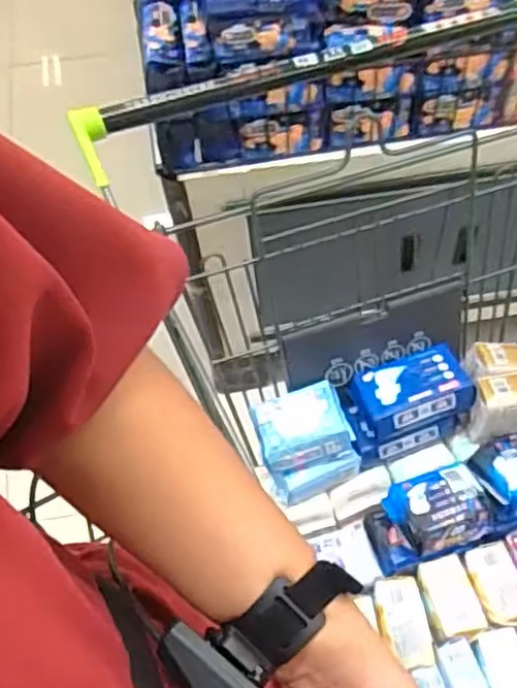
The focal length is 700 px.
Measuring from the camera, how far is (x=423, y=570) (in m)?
0.948

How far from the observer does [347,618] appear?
14.19 inches

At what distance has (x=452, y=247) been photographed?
142.4 cm

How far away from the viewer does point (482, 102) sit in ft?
3.840

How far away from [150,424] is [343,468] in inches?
25.09

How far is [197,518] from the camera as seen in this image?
1.205 ft

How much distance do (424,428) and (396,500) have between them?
0.362 feet

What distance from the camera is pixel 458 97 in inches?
45.55

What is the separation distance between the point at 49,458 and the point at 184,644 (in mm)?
121

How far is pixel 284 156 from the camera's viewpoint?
119.1 cm

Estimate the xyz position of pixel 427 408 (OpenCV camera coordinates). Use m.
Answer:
(0.235, 0.093, 0.945)

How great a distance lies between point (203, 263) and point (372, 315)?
0.243m

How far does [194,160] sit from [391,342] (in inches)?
18.70

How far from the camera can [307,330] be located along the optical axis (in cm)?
92.1

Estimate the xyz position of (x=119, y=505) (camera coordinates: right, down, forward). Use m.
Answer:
(-0.074, 0.088, 0.368)

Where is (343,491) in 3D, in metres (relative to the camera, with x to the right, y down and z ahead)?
(0.125, 0.219, 0.990)

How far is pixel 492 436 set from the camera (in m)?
0.990

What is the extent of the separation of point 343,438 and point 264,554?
1.864 ft
